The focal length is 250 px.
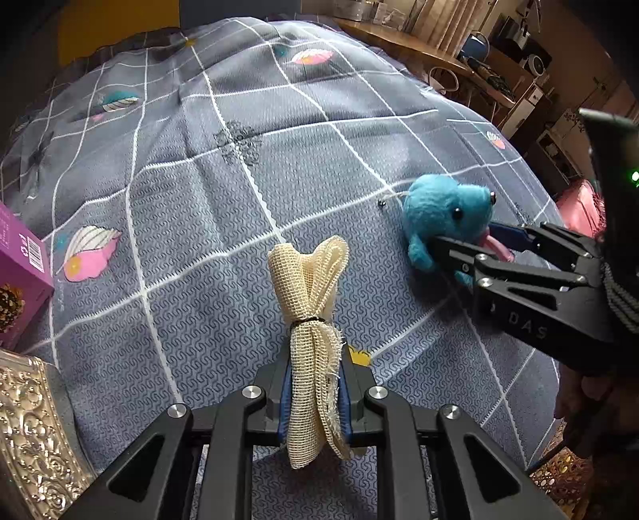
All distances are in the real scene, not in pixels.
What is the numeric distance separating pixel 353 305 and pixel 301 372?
7.6 cm

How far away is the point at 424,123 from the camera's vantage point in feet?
0.85

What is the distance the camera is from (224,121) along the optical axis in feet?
0.66

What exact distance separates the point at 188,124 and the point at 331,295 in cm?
22.2

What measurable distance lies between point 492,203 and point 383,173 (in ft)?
0.35

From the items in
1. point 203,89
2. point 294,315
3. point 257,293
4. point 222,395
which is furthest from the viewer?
point 203,89

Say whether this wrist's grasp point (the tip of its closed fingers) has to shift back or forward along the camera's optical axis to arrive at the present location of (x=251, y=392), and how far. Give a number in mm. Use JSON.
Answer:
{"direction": "back", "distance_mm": 57}

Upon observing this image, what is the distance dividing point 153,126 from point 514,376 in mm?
447

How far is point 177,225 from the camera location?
0.16 m

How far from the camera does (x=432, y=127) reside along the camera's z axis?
258mm

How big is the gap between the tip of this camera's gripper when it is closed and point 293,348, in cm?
3.7

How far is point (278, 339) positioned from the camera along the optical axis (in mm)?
142

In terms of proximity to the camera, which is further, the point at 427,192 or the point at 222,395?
the point at 427,192

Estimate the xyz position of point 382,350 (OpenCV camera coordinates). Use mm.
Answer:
(44, 46, 150)

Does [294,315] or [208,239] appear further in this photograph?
[208,239]

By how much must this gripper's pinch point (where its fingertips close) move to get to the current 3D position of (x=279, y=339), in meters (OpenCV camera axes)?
(-0.020, 0.001, 0.012)

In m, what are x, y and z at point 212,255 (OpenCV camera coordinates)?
(-0.068, -0.016, 0.153)

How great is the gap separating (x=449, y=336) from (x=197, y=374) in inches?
6.82

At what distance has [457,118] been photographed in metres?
0.31

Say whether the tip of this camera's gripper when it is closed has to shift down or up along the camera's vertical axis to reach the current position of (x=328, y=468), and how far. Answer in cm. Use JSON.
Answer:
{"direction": "down", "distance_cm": 7.7}

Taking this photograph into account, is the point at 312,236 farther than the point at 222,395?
Yes

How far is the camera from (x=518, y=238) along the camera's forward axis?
133 mm

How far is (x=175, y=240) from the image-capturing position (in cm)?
15.2

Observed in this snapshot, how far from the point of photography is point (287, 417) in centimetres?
7.3

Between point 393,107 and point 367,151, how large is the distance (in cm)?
11.9

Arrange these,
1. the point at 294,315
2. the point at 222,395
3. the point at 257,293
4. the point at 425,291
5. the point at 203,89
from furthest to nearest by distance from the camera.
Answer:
the point at 203,89, the point at 425,291, the point at 257,293, the point at 222,395, the point at 294,315

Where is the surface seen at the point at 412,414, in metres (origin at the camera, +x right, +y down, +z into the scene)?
(0.029, 0.041, 0.061)
